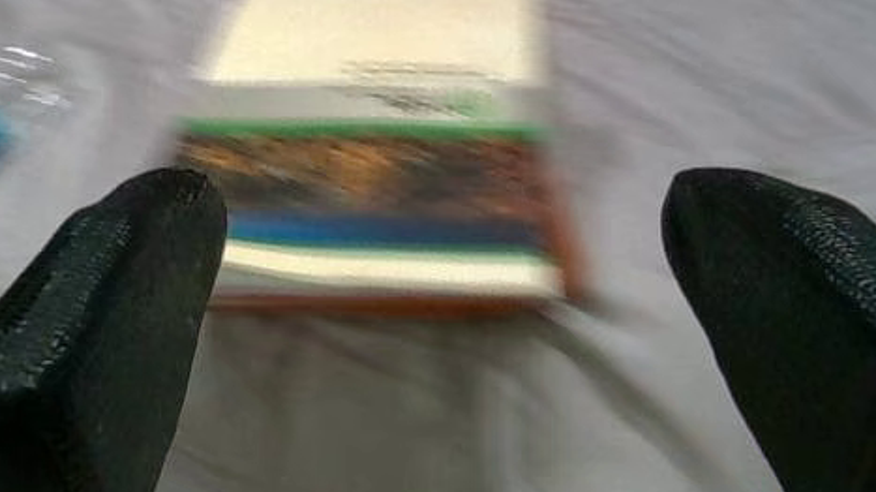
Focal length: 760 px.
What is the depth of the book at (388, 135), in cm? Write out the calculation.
Actual size ≈ 19.3 cm
Endpoints: (180, 139), (546, 133)
Size in the image = √((546 − 180)² + (139 − 133)²) = 366 px
Distance from the camera = focal length × actual size ÷ size in the image = 760 × 19.3 ÷ 366 = 40.1 cm
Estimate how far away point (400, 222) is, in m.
0.354
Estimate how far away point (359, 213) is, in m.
0.359
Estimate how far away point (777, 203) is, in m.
0.081
